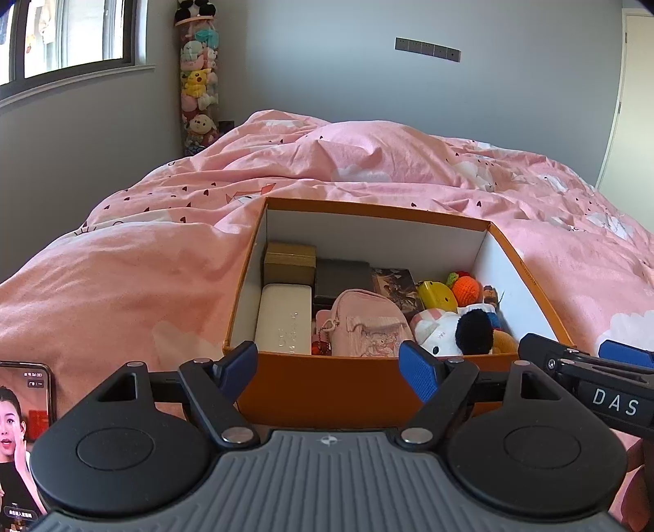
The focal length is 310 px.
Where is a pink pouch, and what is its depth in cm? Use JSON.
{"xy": [368, 327], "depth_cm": 27.4}
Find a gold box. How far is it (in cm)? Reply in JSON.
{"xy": [289, 262], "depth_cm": 34.7}
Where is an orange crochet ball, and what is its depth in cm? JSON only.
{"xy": [470, 289], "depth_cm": 36.7}
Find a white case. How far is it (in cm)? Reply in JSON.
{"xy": [282, 319], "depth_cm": 31.5}
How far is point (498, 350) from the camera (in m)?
0.266
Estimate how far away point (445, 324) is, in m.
0.268
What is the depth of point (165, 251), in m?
0.296
